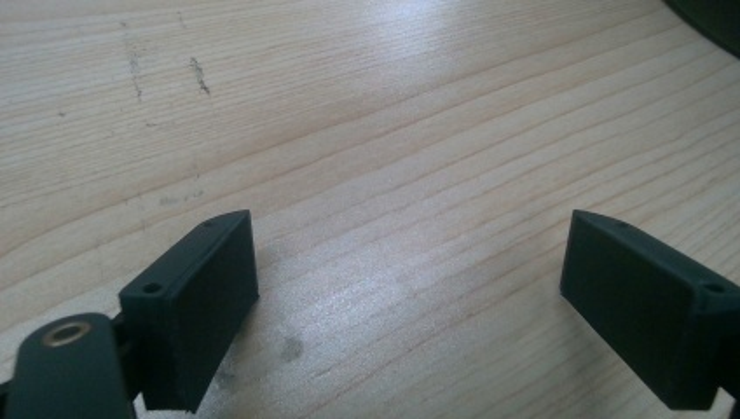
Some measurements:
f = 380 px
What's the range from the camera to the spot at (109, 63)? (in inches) It's about 6.0 inches away.
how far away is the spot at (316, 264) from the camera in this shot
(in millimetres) Around 122 millimetres.
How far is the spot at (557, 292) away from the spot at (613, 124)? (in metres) It comes to 0.079 metres.
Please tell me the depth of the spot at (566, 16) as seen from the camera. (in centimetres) Roughly 18.3 centimetres from the viewpoint.
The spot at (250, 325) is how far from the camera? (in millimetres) Around 107 millimetres.
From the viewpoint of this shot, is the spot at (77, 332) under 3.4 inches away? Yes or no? yes
